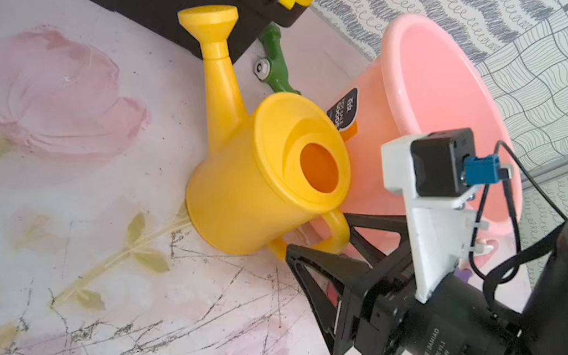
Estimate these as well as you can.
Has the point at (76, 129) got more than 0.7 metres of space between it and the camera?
No
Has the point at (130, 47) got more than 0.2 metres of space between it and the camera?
Yes
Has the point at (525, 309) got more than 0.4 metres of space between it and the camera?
No
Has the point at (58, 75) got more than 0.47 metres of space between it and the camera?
No
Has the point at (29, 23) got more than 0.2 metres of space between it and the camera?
Yes
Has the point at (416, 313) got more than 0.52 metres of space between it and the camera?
No
